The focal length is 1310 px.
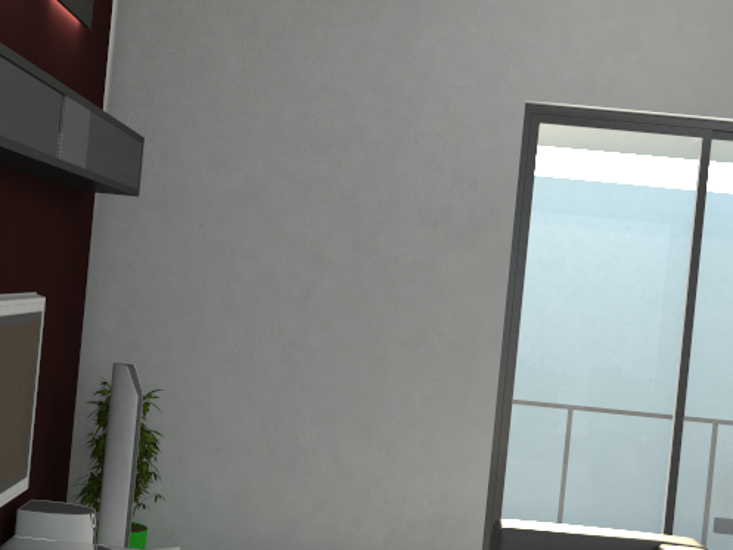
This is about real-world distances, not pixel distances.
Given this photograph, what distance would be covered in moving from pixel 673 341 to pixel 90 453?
3202 millimetres

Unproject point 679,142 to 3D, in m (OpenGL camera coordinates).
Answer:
(1.68, 0.71, -7.14)

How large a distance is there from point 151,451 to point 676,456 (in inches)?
111

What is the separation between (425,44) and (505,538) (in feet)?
8.95

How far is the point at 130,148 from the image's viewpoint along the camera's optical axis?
6.23 metres

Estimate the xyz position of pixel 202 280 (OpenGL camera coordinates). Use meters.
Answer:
(-0.88, -0.03, -7.00)

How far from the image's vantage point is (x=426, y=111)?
7016mm

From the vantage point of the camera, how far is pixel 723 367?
23.5ft

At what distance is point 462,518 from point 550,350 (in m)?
1.02

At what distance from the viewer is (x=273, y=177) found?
7006 millimetres

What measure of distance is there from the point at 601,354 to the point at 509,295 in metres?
0.59

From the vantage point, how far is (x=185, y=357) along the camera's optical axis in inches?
276

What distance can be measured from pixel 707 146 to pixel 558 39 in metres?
1.00

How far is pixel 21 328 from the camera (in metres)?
4.86

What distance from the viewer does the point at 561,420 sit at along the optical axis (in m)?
7.13

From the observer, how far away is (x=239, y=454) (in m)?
7.01

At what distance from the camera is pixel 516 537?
18.7ft

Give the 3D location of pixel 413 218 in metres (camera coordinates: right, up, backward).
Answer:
(0.25, 0.30, -7.02)
